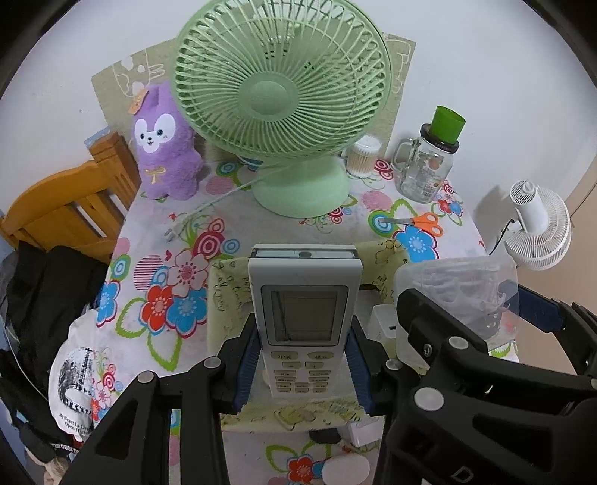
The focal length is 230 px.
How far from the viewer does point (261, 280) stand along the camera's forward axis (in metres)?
0.09

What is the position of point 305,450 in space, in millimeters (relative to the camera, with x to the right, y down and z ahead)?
(5, 221, 198)

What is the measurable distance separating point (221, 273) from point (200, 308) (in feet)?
0.35

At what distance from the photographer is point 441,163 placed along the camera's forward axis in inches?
12.01

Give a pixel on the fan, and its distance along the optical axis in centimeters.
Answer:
(280,100), 15.8 centimeters

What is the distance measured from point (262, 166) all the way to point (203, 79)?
25.4cm

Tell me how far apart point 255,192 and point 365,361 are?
1.167 feet

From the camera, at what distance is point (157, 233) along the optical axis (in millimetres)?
341

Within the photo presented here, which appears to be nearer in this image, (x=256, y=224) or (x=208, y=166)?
(x=256, y=224)

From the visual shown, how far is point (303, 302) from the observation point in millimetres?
93

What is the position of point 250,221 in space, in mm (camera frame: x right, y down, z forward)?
(-81, -62, 355)

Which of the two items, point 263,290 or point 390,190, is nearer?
point 263,290

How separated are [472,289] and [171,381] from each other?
151 millimetres

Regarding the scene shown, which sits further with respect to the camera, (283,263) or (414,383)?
(283,263)

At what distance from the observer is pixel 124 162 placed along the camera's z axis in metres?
0.34

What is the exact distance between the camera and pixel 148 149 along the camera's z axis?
28.7cm

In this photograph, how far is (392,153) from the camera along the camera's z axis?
0.45 meters

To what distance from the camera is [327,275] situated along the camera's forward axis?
3.37 inches

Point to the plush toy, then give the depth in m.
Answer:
(163, 157), 0.301 m
